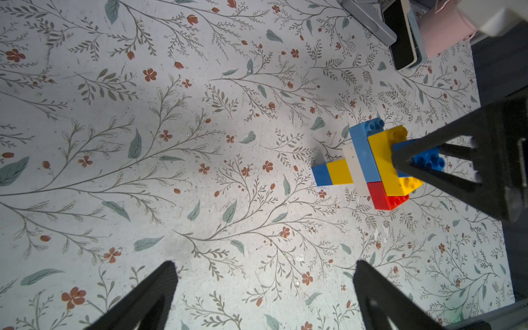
**Say how far the tool tip is from the long blue brick at pixel (321, 174).**
Close to 21.6 centimetres.

